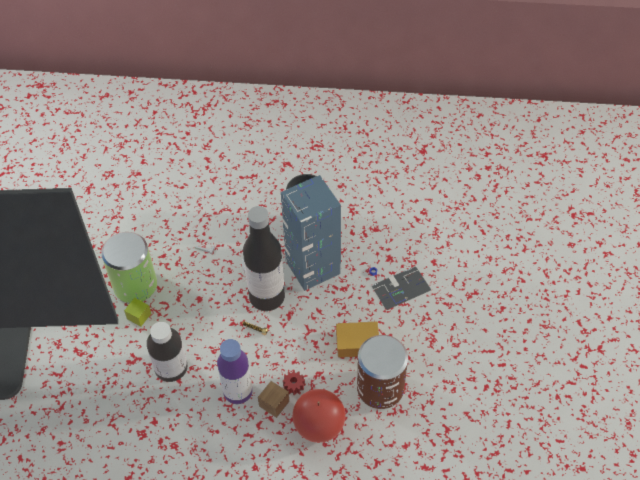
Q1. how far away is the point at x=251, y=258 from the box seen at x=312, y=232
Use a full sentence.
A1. The direct distance between the box seen at x=312, y=232 and the point at x=251, y=258 works out to 10cm.

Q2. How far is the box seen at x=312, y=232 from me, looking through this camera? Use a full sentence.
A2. The distance between the lens and the box seen at x=312, y=232 is 154cm.

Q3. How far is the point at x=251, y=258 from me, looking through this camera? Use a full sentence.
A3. In this image, the depth of the point at x=251, y=258 is roughly 153cm.

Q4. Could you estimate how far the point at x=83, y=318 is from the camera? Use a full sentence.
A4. The point at x=83, y=318 is at a depth of 152cm.

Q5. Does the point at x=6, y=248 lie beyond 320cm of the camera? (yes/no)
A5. no

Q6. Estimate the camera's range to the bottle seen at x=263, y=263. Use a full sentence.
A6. The camera is separated from the bottle seen at x=263, y=263 by 153cm.

